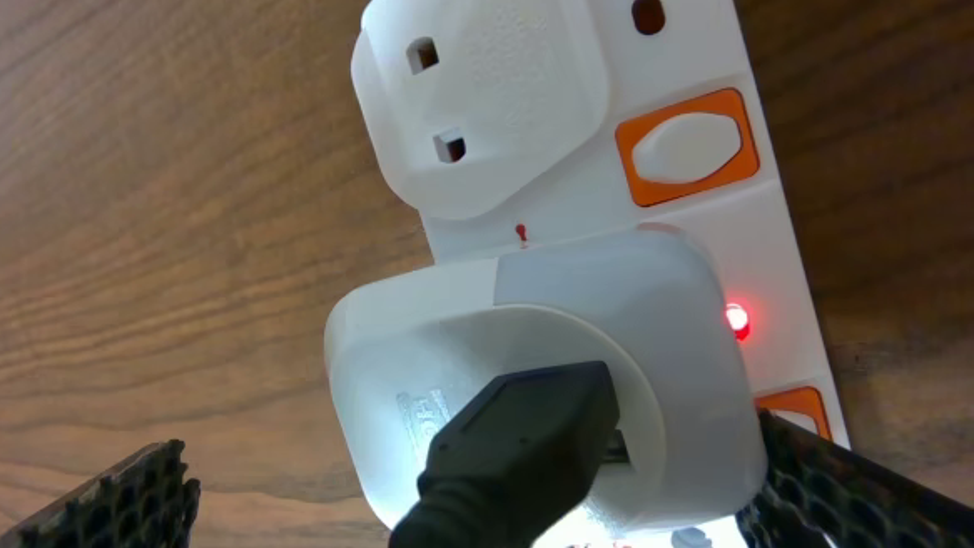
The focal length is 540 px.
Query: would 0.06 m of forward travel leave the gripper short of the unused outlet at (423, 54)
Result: No.
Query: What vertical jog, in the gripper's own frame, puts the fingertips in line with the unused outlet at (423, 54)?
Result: 0.066 m up.
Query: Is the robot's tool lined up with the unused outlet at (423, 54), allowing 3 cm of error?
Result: No.
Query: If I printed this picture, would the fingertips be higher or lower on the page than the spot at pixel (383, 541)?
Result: Higher.
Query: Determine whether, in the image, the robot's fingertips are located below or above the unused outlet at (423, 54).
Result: Below.
